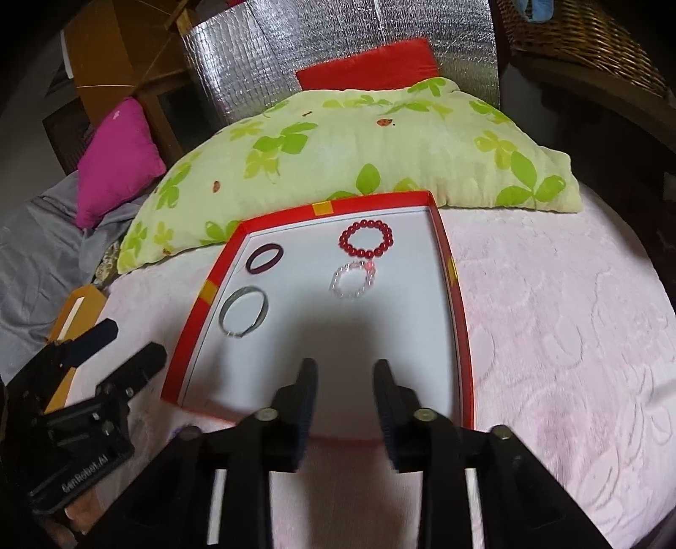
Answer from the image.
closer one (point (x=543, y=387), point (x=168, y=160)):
point (x=543, y=387)
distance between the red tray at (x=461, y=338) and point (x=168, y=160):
949 mm
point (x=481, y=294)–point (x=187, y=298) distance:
367 mm
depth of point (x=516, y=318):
198 mm
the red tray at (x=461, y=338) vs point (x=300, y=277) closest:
the red tray at (x=461, y=338)
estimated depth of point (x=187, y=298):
325 mm
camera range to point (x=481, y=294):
221 mm
